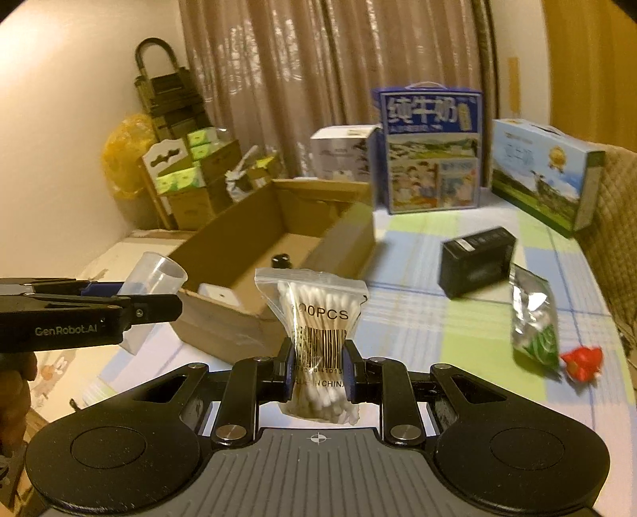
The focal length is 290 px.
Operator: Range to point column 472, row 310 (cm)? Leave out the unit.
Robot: 40.0
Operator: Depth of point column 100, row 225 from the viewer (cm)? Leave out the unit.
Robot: 137.9
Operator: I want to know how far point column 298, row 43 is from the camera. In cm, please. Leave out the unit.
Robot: 131.3
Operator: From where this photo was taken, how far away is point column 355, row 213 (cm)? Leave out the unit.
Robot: 44.3
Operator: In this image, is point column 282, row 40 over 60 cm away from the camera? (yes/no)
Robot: yes
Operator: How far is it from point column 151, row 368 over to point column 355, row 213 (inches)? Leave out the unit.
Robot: 15.7
